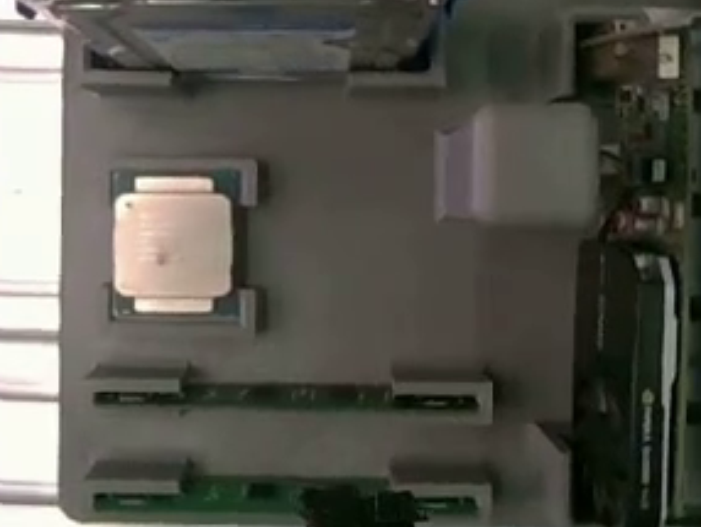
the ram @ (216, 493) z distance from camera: 35.8 cm.
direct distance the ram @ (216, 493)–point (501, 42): 19.7 cm.
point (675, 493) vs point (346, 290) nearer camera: Point (675, 493).
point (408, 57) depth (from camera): 31.0 cm.
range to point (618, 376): 30.7 cm.
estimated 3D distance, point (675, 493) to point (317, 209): 15.4 cm.
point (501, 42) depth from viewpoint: 36.1 cm.
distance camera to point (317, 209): 36.2 cm.
